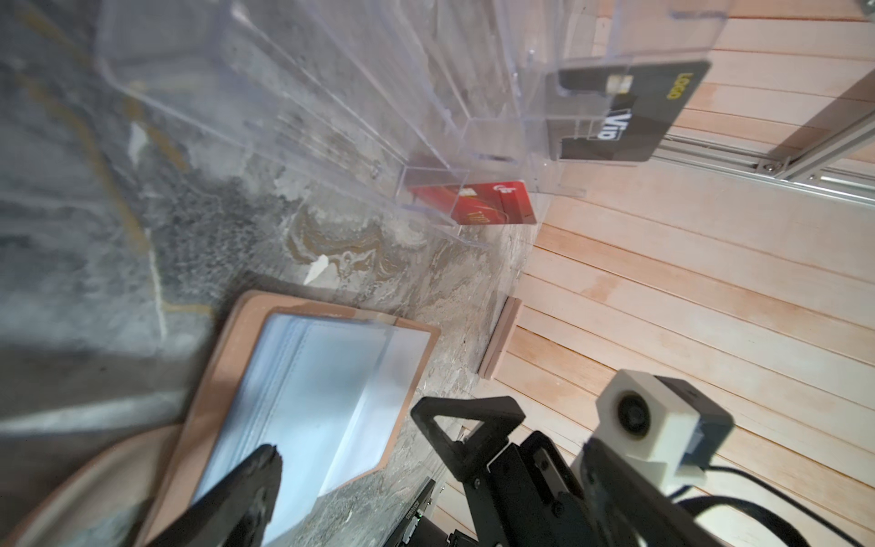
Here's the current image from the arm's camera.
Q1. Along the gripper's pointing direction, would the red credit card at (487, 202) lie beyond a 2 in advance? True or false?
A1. True.

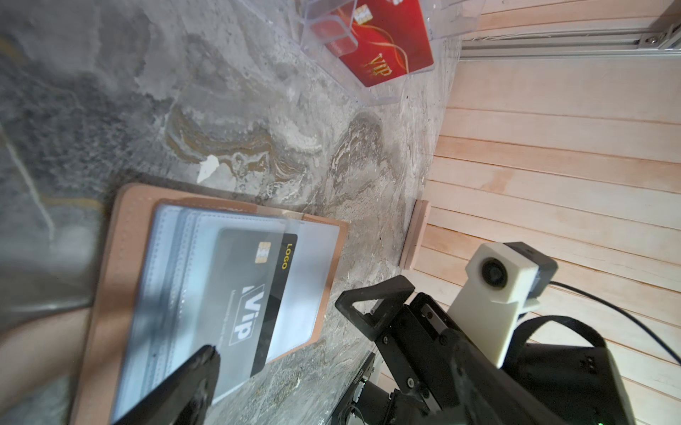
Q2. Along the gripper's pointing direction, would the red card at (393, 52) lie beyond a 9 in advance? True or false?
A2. False.

